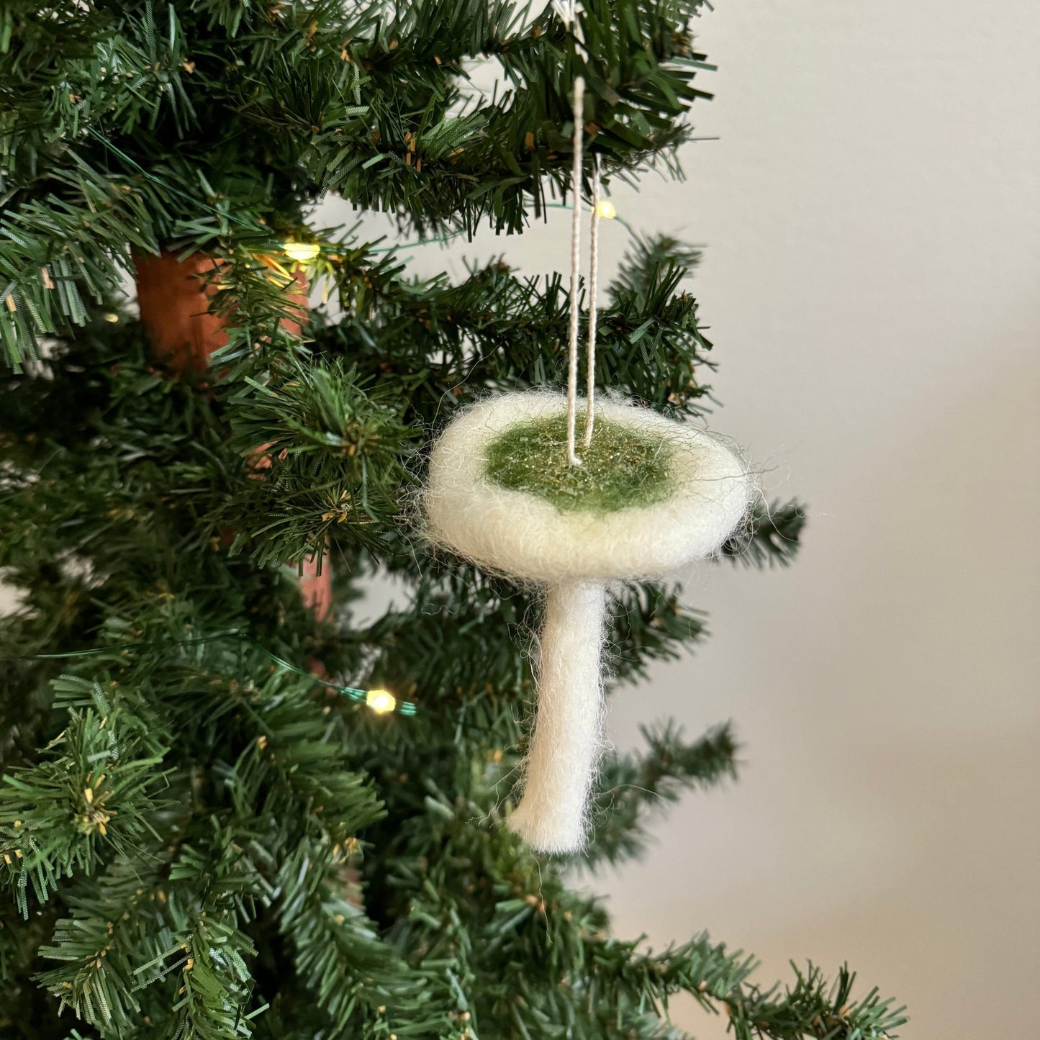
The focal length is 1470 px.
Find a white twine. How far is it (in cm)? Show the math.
Pixel: (573, 285)
Edge pixels: (570, 463), (579, 76)
Apparent size = sqrt((579 - 570)^2 + (463 - 76)^2) = 387 px
True size ≈ 8.2 cm
Depth = focal length * true size / apparent size = 1470 * 8.2 / 387 = 31.1 cm
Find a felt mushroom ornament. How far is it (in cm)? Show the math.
Pixel: (574, 532)
Edge pixels: (558, 848), (579, 79)
Apparent size = sqrt((579 - 558)^2 + (848 - 79)^2) = 769 px
True size ≈ 17.1 cm
Depth = focal length * true size / apparent size = 1470 * 17.1 / 769 = 32.7 cm
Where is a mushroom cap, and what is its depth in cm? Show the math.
Pixel: (579, 534)
Edge pixels: (423, 496), (748, 505)
Apparent size = sqrt((748 - 423)^2 + (505 - 496)^2) = 325 px
True size ≈ 6.9 cm
Depth = focal length * true size / apparent size = 1470 * 6.9 / 325 = 31.2 cm
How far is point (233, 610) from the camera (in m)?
0.392
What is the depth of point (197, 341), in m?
0.380
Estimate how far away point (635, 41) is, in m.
0.260
